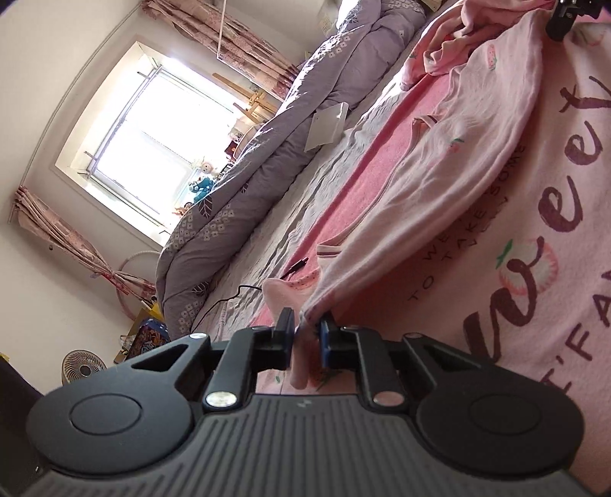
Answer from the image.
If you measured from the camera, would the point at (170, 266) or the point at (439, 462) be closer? the point at (439, 462)
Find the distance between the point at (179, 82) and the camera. 247.2 cm
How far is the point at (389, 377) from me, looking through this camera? 6.8 cm
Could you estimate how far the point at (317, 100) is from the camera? 83.5 cm
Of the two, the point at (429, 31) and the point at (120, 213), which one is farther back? the point at (120, 213)
